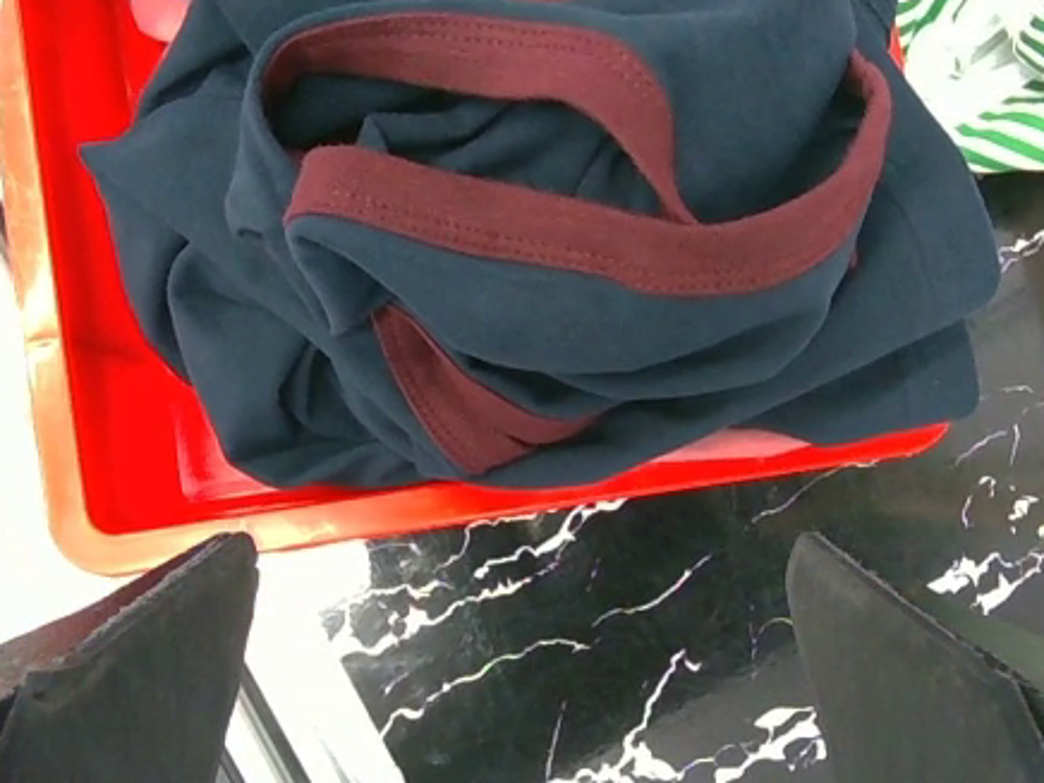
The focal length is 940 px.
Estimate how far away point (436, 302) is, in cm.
21.0
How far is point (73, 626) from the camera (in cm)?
10.2
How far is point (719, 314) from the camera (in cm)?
21.2
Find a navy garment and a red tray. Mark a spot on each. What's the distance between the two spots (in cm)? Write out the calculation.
Navy garment: at (547, 178), depth ≈ 22.5 cm
Red tray: at (142, 484), depth ≈ 32.2 cm
Difference across the image ≈ 15.9 cm
Depth difference = 32.2 - 22.5 = 9.7 cm
Straight-line distance = √(difference across the image² + depth difference²) = √(15.9² + 9.7²) = 18.6 cm
